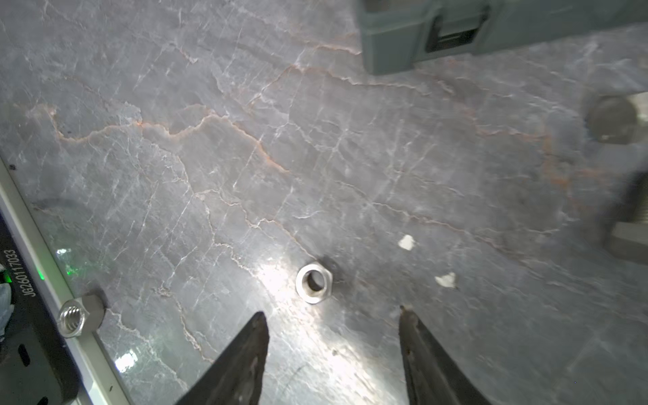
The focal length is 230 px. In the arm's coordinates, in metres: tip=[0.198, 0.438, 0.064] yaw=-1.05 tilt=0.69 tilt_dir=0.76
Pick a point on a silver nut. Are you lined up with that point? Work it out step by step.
Silver nut: pixel (314, 284)
Spot straight below the gripper: (345, 297)
Offset right in the image ≈ -0.020 m
Offset up in the image ≈ 0.008 m
Image right, in the arm's axes = (cos(yaw), sin(yaw)) = (cos(-1.05), sin(-1.05)) = (0.498, -0.867)
Image up, in the arm's axes = (-sin(yaw), cos(yaw)) = (0.867, 0.498)
Move = offset right × image right + offset up × image up = -0.020 × (0.498, -0.867) + 0.008 × (0.867, 0.498) = (-0.003, 0.021) m
Goal = tip + move = (0.198, 0.438) + (-0.003, 0.021) = (0.195, 0.459) m
Length of the move = √((-0.003)² + 0.021²) = 0.021 m
Lined up (within 0.02 m)? 0.021 ≥ 0.02, so no
